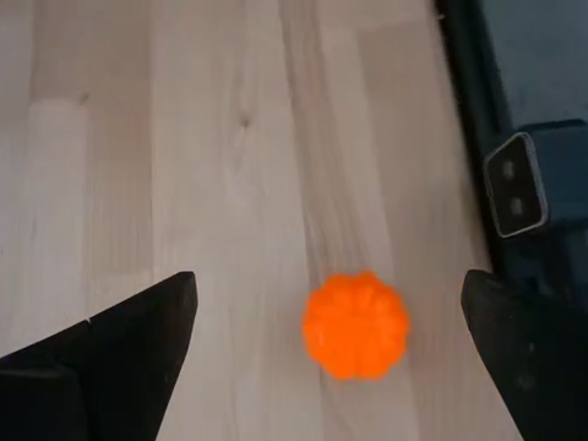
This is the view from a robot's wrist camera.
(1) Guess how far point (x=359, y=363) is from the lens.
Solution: It's about 17.8 cm away.
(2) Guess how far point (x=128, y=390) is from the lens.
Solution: It's about 7.1 cm away.
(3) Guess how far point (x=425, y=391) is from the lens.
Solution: It's about 20.2 cm away.
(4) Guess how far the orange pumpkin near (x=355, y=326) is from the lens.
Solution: It's about 18.0 cm away.
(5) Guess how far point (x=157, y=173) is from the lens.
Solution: It's about 25.2 cm away.
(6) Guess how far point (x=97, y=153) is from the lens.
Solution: It's about 26.0 cm away.
